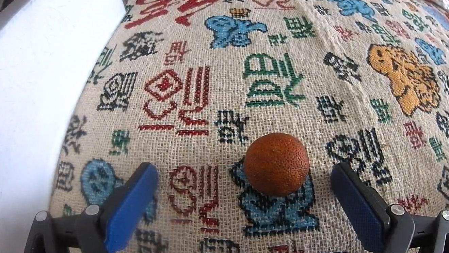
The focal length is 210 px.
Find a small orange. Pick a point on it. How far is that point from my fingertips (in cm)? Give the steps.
Where the fingertips would meet: pixel (242, 160), depth ≈ 13.1 cm
Small orange: pixel (275, 165), depth ≈ 9.0 cm
Forward = object depth − fingertip depth = 9.0 − 13.1 = -4.1 cm
Right of the fingertips ≈ 1.5 cm
Down from the fingertips ≈ -0.9 cm
Total distance = √(forward² + right² + down²) = √((-4.1)² + 1.5² + (-0.9)²) = 4.5 cm
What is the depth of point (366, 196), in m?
0.070
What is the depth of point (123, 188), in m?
0.077
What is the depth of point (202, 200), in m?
0.103
